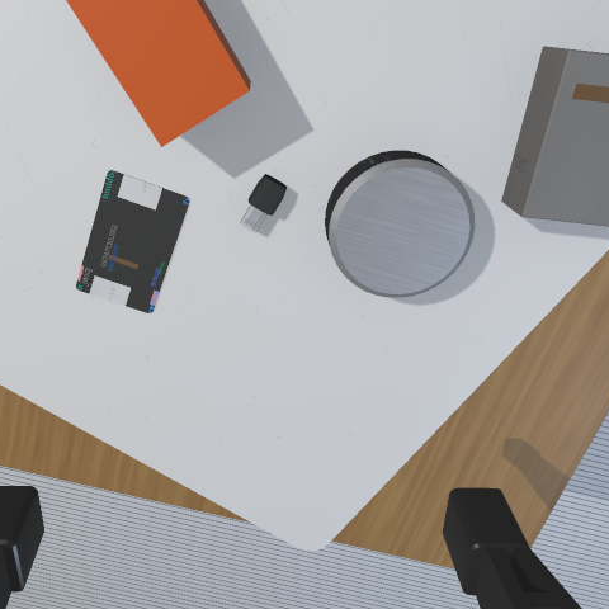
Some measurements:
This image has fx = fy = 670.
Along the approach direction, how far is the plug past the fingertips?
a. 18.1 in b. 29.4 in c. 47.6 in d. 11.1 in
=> d
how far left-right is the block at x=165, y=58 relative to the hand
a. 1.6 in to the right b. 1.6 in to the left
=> b
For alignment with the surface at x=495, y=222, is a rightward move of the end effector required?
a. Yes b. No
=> a
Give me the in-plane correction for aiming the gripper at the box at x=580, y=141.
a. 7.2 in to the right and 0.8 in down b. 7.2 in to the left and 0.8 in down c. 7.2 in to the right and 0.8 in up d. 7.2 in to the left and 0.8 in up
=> c
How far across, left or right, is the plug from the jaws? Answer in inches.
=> 0.5 in to the right
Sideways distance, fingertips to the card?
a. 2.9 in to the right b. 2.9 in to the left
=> b
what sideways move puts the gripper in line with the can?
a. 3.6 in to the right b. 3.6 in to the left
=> a
